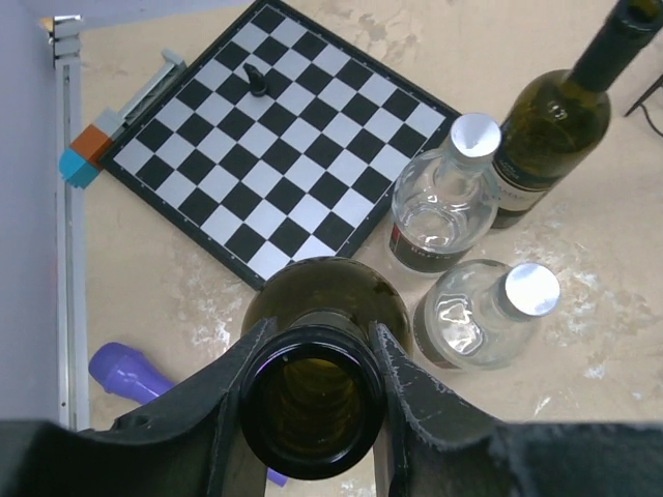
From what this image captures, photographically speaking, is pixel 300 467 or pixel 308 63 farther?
pixel 308 63

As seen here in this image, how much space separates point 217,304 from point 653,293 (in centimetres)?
49.3

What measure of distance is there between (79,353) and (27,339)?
5.4 cm

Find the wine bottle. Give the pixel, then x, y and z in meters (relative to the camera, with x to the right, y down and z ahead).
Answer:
(325, 291), at (-0.002, 0.016, 0.163)

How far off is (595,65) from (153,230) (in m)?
0.470

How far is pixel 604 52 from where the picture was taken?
0.873 ft

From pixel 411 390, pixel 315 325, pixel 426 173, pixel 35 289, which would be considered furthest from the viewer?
pixel 35 289

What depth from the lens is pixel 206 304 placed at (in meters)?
0.510

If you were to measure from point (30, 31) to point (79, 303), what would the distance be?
384 mm

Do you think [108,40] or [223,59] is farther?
[108,40]

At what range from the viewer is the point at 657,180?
20.46 inches

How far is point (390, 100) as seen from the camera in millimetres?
545

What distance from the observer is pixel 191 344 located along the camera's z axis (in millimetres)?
498

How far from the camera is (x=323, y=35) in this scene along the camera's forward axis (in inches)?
22.73

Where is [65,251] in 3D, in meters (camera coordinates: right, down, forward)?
(-0.323, 0.003, 0.550)

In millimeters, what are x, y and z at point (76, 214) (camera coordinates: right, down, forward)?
(-313, -41, 554)

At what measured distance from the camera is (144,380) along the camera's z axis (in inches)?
17.82

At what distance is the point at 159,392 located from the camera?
0.455 meters
